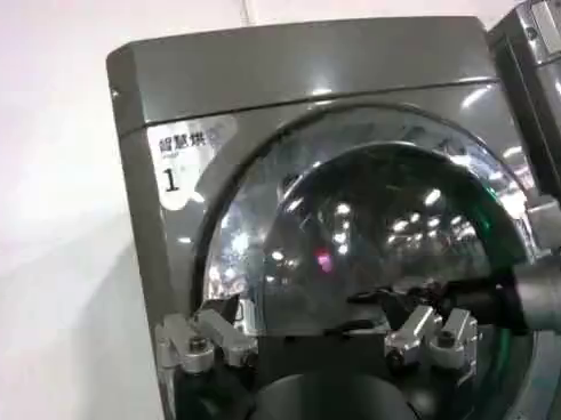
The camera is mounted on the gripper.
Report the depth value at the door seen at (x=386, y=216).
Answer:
Its depth is about 58.9 cm.
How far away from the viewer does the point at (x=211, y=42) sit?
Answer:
Close to 61.1 cm.
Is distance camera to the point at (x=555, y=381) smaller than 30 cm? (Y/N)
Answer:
N
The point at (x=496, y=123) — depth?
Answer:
65.5 cm from the camera.
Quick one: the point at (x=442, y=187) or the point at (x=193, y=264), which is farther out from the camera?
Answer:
The point at (x=442, y=187) is more distant.
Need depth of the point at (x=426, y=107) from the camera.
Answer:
Roughly 63.6 cm.
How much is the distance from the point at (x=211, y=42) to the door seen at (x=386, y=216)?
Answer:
The distance is about 39.3 cm.
